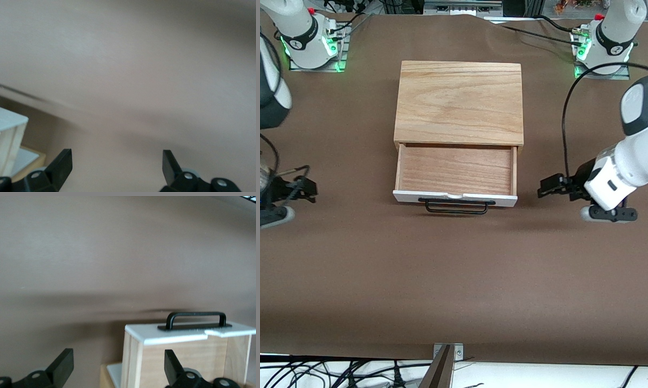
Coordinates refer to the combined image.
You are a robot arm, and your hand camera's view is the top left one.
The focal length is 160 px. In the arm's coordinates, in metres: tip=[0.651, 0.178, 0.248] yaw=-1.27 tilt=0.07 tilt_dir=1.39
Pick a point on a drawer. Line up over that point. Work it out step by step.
Drawer: at (10, 138)
Where the gripper would land: (130, 111)
Offset right in the image ≈ -0.226 m
Offset up in the image ≈ -0.028 m
Image right, in the arm's axes = (cos(yaw), sin(yaw)) = (cos(-1.27), sin(-1.27)) = (0.296, -0.955)
Image up, in the arm's axes = (-sin(yaw), cos(yaw)) = (0.955, 0.296)
Move = offset right · image right + offset up · image up = -0.226 · (0.296, -0.955) + (-0.028) · (0.955, 0.296) = (-0.094, 0.208) m
Goal = tip + move = (0.651, 0.178) + (-0.094, 0.208) = (0.557, 0.386) m
Length of the move = √((-0.094)² + 0.208²) = 0.228 m
Lined up already (within 0.02 m)? 0.228 ≥ 0.02, so no
